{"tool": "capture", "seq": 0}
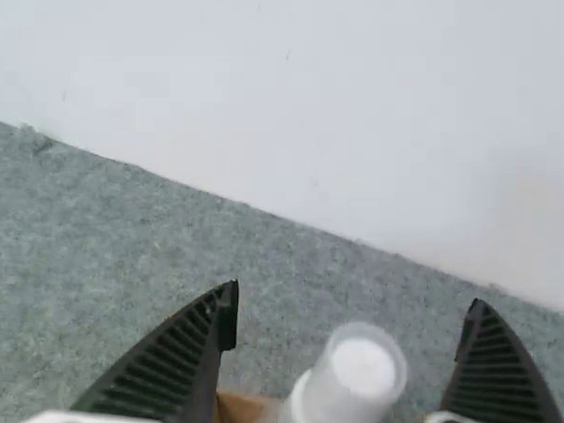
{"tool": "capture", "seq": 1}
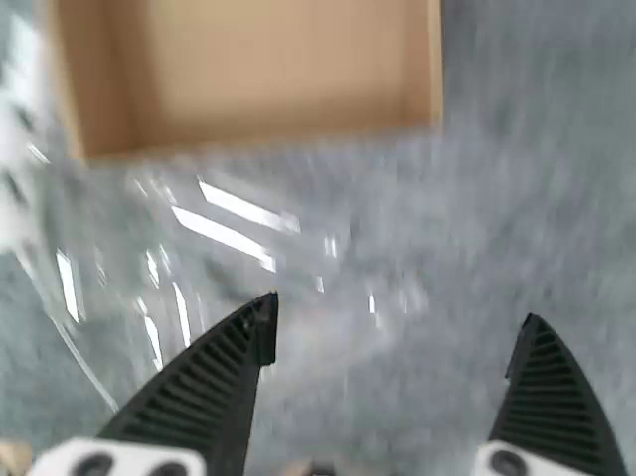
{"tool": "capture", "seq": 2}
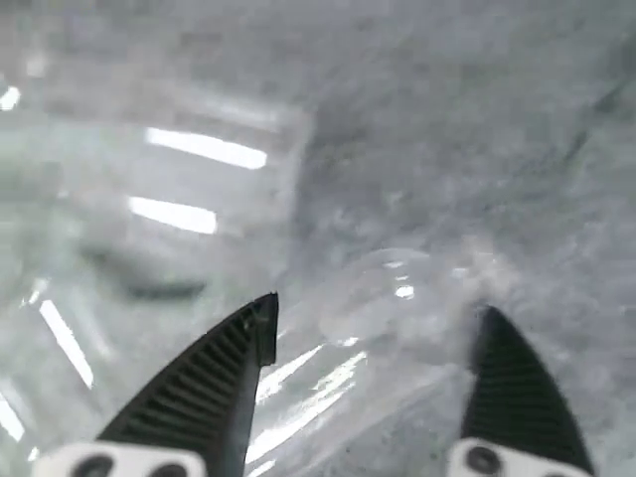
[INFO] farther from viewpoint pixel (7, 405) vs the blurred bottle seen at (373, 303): pixel (7, 405)
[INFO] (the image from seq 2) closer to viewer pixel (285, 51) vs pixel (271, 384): pixel (285, 51)
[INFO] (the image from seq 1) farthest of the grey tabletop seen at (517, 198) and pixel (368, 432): pixel (368, 432)
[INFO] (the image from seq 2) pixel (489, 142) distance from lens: 13 centimetres
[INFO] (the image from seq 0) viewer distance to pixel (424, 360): 36 centimetres
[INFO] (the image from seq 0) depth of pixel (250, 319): 37 centimetres
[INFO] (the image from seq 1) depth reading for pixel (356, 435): 28 centimetres
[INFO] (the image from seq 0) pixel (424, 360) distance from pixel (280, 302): 13 centimetres
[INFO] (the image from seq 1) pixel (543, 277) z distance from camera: 25 centimetres
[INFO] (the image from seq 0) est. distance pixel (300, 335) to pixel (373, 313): 7 centimetres
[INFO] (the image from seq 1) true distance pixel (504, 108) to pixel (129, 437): 22 centimetres
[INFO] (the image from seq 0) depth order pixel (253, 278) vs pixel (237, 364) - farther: pixel (253, 278)
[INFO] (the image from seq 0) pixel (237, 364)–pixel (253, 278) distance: 8 centimetres
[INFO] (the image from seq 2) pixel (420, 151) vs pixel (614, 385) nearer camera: pixel (420, 151)
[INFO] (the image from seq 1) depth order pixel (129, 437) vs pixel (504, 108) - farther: pixel (504, 108)
